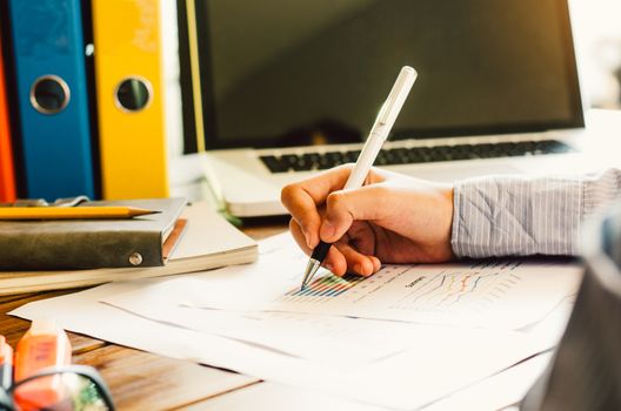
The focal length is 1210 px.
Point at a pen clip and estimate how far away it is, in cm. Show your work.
Location: (398, 96)
Edges: (382, 125), (411, 67)
Size in the image = sqrt((411 - 382)^2 + (125 - 67)^2) = 65 px
Actual size: about 3.9 cm
Depth = focal length * actual size / size in the image = 1210 * 3.9 / 65 = 72.6 cm
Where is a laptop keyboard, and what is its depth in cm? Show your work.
Location: (413, 154)
Edges: (265, 163), (571, 147)
Size in the image = sqrt((571 - 265)^2 + (163 - 147)^2) = 306 px
Actual size: about 23.1 cm
Depth = focal length * actual size / size in the image = 1210 * 23.1 / 306 = 91.3 cm
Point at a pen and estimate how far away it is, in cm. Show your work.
Location: (367, 155)
Edges: (301, 287), (412, 68)
Size in the image = sqrt((412 - 301)^2 + (287 - 68)^2) = 246 px
Actual size: about 14.8 cm
Depth = focal length * actual size / size in the image = 1210 * 14.8 / 246 = 72.8 cm
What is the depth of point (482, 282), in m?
0.687
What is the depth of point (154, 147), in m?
0.841
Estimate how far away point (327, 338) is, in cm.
60.8
